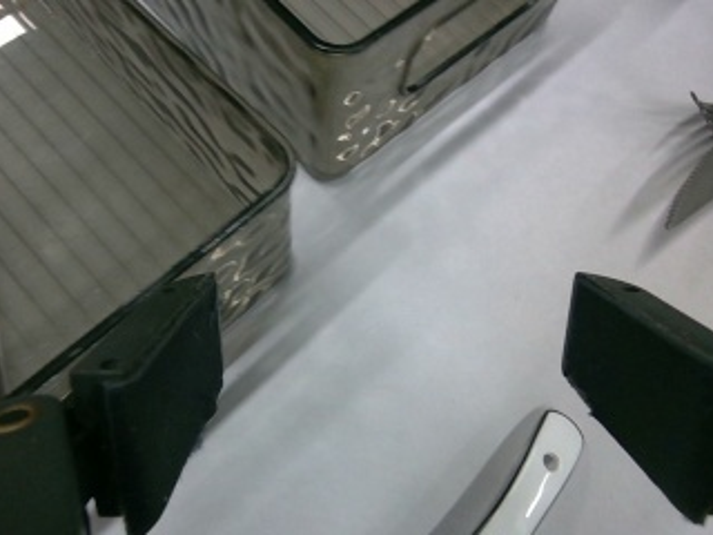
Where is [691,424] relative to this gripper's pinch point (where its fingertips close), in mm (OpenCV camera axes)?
(39, 15, -44)

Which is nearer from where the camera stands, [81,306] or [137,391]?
[137,391]

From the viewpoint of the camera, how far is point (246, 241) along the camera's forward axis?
4.88 inches

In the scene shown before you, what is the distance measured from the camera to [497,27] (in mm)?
195

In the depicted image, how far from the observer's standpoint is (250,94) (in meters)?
0.19

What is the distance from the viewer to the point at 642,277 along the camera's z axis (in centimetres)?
20.2

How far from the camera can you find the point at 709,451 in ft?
0.22

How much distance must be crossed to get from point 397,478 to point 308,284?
0.254 feet

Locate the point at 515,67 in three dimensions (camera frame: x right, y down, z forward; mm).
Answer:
(76, -95, 230)

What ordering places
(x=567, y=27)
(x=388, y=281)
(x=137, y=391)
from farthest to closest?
1. (x=567, y=27)
2. (x=388, y=281)
3. (x=137, y=391)

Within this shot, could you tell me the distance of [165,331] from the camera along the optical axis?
0.245 ft

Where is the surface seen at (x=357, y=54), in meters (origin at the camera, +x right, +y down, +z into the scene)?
(0.000, -0.058, 0.131)

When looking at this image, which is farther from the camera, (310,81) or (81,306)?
(81,306)

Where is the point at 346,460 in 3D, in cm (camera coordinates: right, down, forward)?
(-0.4, 6.8, 16.9)

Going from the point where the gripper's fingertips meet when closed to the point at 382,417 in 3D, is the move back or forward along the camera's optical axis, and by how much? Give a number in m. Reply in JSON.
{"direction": "forward", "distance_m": 0.061}

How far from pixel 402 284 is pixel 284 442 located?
0.07 m

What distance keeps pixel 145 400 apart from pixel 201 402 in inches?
0.77

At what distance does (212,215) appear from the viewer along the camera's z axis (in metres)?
0.19

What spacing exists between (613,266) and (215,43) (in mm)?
185

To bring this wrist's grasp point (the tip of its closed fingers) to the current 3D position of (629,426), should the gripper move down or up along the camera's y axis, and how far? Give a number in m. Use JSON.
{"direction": "down", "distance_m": 0.020}

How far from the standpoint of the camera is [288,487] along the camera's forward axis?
16.5 cm

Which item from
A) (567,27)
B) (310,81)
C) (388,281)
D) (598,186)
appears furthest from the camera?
(567,27)

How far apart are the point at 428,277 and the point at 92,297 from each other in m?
0.13

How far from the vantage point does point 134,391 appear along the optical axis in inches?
2.52

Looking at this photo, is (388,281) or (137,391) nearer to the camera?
(137,391)

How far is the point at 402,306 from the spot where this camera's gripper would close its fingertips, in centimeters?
7.6

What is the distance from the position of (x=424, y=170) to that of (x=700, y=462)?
0.516 feet
